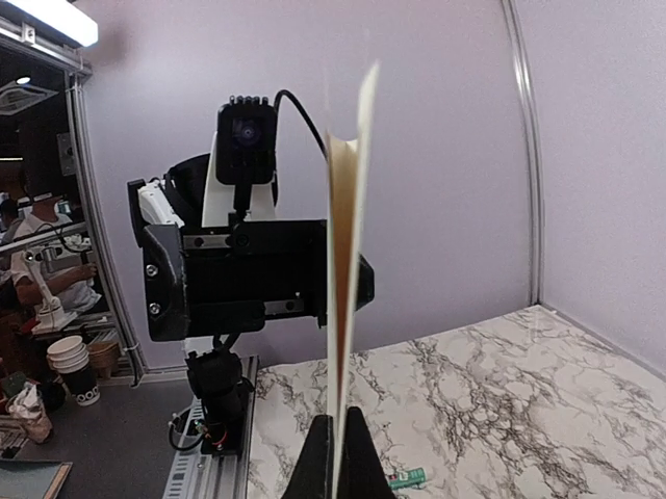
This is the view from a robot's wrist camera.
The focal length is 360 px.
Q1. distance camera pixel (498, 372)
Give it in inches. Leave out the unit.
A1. 22.9

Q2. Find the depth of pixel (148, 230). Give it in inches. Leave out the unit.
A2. 6.9

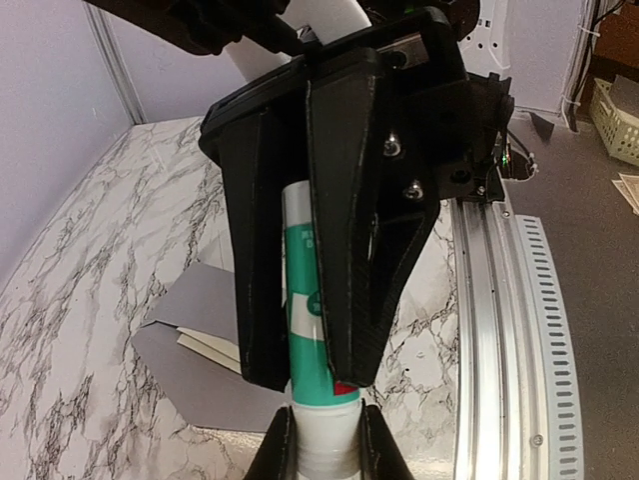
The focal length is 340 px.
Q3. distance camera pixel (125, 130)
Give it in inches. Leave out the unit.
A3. 28.5

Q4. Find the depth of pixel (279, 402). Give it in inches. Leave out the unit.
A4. 10.8

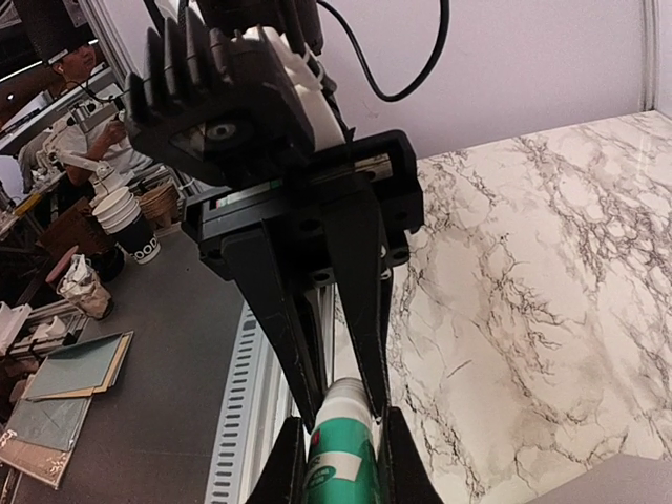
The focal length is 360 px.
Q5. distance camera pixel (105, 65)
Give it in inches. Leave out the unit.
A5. 25.1

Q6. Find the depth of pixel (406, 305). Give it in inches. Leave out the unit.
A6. 15.2

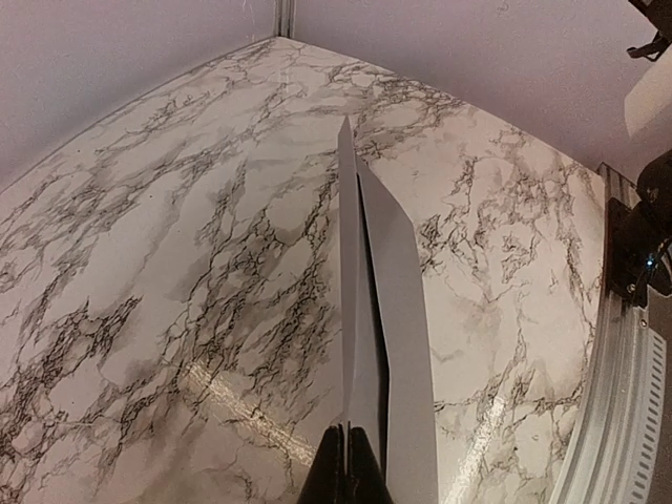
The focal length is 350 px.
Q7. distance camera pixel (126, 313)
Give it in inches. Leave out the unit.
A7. 10.5

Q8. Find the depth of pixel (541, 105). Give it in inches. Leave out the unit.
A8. 20.5

